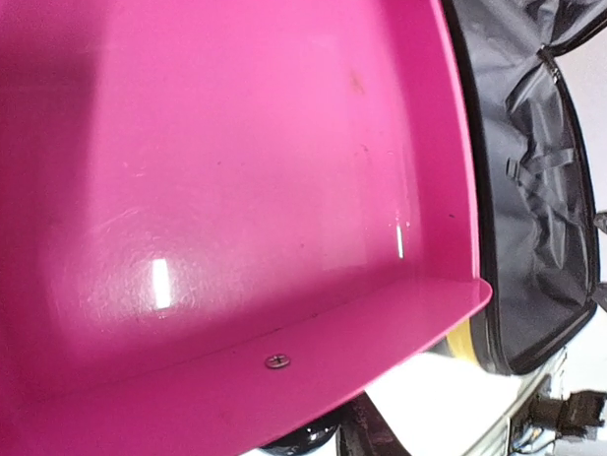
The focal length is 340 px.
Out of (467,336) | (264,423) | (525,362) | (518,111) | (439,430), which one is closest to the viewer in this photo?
(264,423)

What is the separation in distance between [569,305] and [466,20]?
0.409 metres

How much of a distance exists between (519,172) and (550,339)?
0.280 metres

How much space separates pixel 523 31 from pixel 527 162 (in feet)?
0.657

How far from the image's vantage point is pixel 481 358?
181 mm

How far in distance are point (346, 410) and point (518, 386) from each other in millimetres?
563

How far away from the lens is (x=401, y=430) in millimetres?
291

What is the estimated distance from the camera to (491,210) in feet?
0.601

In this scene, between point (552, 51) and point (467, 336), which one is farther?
point (552, 51)

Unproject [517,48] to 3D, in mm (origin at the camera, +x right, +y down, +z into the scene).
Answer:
(318, -261, 377)

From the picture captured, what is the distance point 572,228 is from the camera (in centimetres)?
41.2

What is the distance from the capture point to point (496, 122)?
411 millimetres

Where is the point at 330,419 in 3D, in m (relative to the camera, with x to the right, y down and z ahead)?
(0.007, 0.050, 0.078)

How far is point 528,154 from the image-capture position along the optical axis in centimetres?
44.1

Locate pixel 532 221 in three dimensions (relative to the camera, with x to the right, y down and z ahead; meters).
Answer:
(0.341, -0.009, 0.420)

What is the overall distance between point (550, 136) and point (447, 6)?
38.2 cm

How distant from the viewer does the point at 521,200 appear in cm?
43.6

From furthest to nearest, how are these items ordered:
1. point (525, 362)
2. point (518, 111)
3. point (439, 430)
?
1. point (518, 111)
2. point (439, 430)
3. point (525, 362)

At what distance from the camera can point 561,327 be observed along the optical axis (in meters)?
0.287

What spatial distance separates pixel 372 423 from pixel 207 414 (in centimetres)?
4.1

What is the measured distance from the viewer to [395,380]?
290 millimetres

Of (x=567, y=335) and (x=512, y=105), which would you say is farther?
(x=512, y=105)

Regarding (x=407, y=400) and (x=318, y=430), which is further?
(x=407, y=400)
